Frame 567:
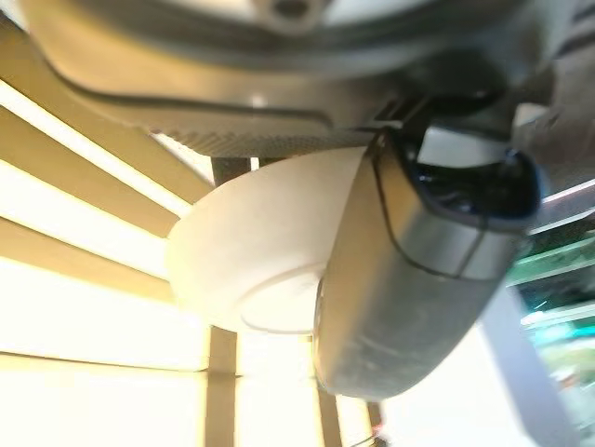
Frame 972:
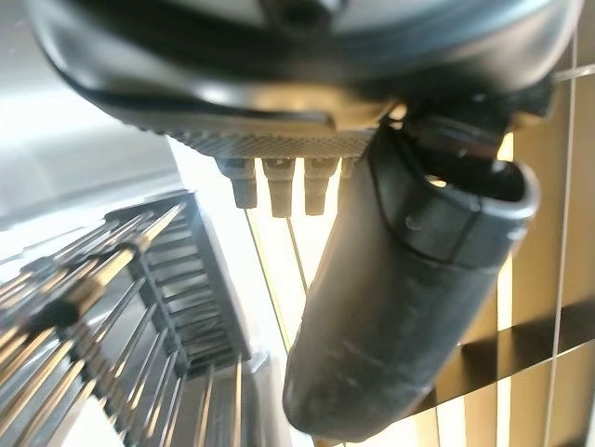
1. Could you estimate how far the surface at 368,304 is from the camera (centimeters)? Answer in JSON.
{"estimate_cm": 5.6}
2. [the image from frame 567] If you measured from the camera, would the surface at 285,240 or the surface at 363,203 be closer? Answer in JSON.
{"estimate": "surface at 363,203"}
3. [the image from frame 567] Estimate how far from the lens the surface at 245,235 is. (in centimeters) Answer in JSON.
{"estimate_cm": 7.9}
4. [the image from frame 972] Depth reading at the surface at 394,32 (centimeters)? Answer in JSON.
{"estimate_cm": 4.3}
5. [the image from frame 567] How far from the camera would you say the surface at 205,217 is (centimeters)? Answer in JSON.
{"estimate_cm": 8.1}
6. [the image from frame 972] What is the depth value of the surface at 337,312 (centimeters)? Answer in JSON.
{"estimate_cm": 6.1}
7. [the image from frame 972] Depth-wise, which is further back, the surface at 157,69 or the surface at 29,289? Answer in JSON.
{"estimate": "surface at 29,289"}
